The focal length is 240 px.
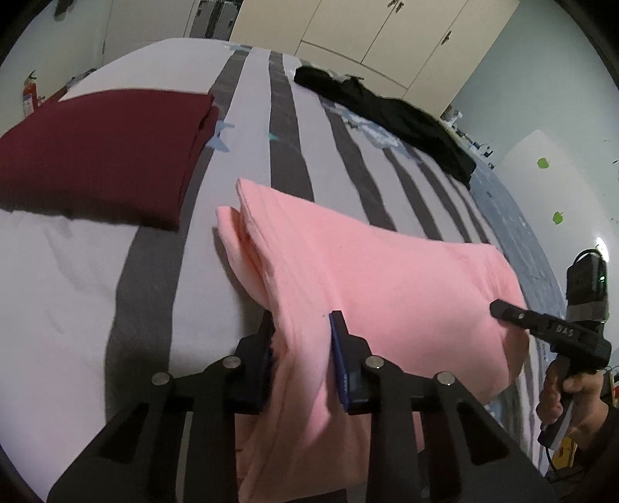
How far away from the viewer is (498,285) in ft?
0.760

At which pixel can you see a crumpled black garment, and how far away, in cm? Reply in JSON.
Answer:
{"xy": [387, 112], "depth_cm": 44.6}

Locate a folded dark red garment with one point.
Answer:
(105,151)

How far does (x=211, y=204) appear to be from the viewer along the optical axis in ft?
0.589

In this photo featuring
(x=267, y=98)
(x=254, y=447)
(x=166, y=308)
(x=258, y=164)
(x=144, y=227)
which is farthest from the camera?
(x=267, y=98)

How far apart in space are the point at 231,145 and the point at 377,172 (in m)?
0.208

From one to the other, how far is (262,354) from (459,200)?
50.9cm

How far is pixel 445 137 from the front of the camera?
0.453 meters

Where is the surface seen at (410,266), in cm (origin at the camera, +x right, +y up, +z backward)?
(9.4, -1.1, -19.4)

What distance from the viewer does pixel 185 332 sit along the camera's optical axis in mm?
124

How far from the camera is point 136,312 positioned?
11.6 centimetres

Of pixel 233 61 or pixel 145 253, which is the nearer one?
pixel 145 253

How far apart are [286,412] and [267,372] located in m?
0.020

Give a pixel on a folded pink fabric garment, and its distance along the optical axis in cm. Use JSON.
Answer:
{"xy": [371, 279], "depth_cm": 17.1}

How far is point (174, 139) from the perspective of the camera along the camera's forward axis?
0.543ft

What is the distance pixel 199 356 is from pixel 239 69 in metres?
0.526

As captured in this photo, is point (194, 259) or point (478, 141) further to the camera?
point (478, 141)

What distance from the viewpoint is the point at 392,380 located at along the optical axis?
67 millimetres

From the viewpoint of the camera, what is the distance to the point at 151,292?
0.127m

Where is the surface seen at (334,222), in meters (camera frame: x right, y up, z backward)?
(0.023, 0.024, -0.177)
